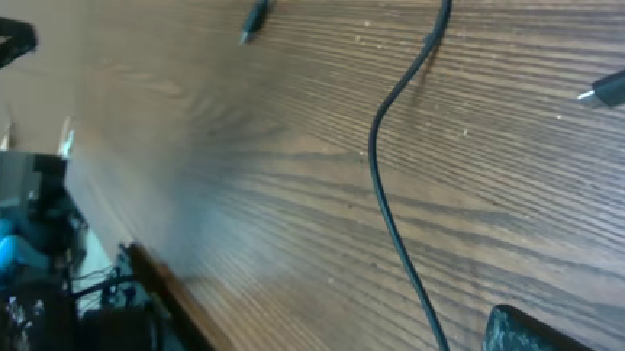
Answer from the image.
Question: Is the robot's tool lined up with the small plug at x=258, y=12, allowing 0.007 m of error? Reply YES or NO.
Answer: NO

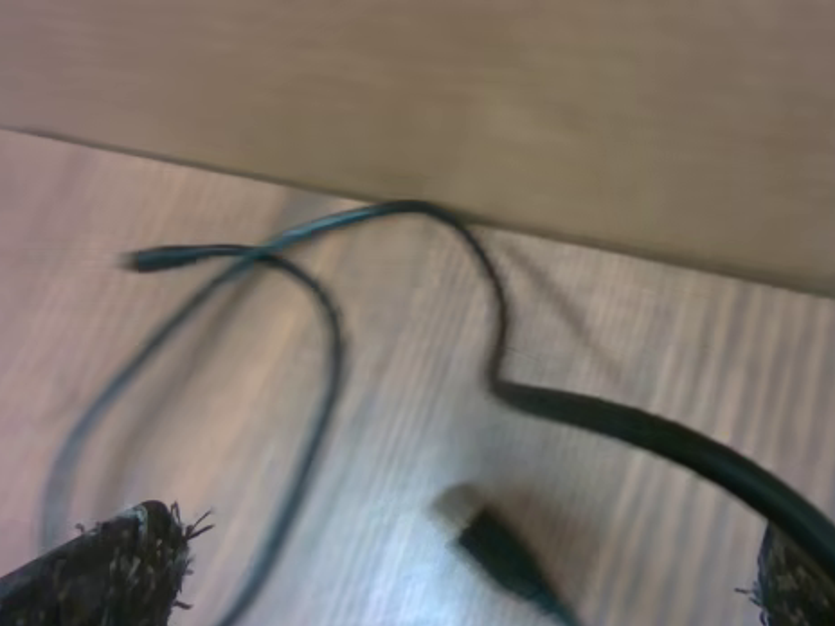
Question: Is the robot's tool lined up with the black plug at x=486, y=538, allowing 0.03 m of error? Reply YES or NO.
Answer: NO

